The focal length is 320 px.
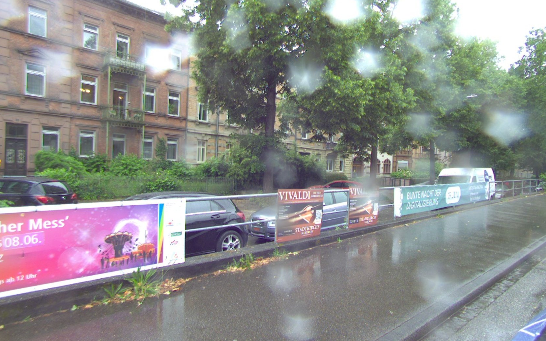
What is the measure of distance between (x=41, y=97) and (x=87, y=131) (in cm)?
332

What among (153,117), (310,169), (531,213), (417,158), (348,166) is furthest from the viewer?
(417,158)

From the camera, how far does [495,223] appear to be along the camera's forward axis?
8310 mm

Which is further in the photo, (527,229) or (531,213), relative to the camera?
(531,213)

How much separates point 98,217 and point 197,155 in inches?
1230

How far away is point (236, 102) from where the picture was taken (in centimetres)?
1992

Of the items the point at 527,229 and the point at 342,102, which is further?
the point at 342,102

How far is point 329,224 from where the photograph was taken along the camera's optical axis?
9.23 metres

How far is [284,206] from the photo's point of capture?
5.38 meters

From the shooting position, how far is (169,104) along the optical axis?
95.4 ft

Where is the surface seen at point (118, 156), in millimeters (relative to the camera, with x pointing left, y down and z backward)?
(10398, -914, -21793)

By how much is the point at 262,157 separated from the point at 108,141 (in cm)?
1357

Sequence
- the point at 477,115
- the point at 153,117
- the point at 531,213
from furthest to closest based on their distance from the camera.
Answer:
the point at 477,115
the point at 153,117
the point at 531,213

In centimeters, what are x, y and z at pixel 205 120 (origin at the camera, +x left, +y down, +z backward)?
(597, -424, -2868)

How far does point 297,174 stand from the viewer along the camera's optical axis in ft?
86.9

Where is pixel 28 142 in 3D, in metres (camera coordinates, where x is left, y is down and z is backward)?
(15.22, -1.69, -20.06)

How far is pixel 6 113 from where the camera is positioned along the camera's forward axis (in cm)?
1923

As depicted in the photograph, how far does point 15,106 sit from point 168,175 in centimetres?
985

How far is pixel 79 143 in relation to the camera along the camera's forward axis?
22.3 metres

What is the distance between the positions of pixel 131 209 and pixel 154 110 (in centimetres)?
2375

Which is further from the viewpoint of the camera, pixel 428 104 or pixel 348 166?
pixel 348 166

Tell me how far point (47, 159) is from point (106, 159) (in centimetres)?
585

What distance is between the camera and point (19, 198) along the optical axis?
32.6 ft
